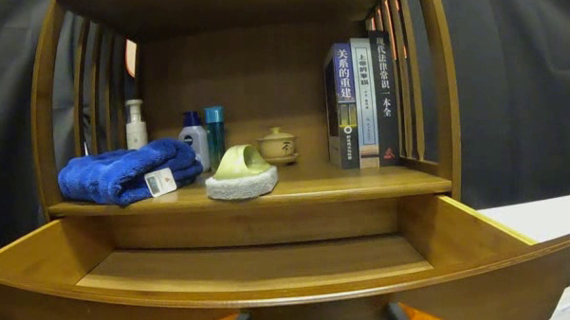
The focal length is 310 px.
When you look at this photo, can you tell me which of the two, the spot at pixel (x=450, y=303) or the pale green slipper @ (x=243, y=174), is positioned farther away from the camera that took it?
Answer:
the pale green slipper @ (x=243, y=174)
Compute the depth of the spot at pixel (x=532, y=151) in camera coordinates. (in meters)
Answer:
approximately 0.940 meters
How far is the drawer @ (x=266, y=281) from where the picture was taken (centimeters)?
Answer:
approximately 36.2 centimeters
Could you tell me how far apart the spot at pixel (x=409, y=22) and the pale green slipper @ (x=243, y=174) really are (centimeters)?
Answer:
approximately 37.4 centimeters
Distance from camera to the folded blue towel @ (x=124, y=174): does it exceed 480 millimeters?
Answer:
no
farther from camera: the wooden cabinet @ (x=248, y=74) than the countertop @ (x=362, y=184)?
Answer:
yes
